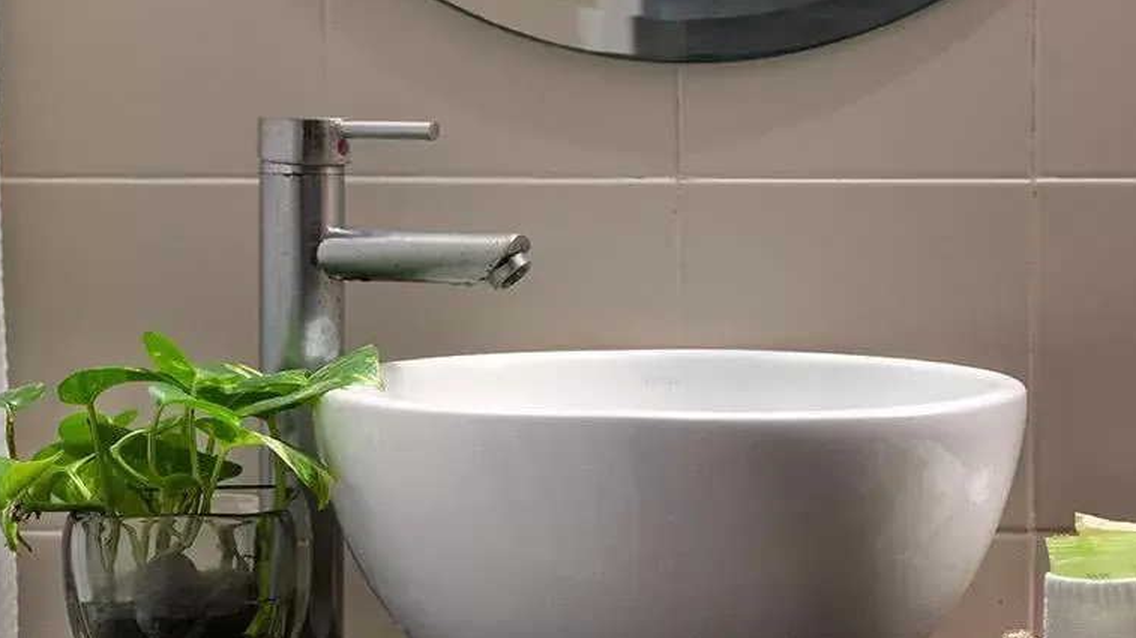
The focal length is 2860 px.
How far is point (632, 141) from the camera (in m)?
1.659
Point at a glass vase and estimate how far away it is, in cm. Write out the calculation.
Pixel: (188, 607)
Opposite edges: (71, 619), (306, 592)
Span in pixels = √((306 - 71)² + (619 - 592)²) = 237 px
True span ≈ 12.1 cm
Depth = focal length × true span / span in pixels = 2860 × 12.1 / 237 = 146.0 cm
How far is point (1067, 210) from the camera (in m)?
1.663
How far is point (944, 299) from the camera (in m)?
1.664
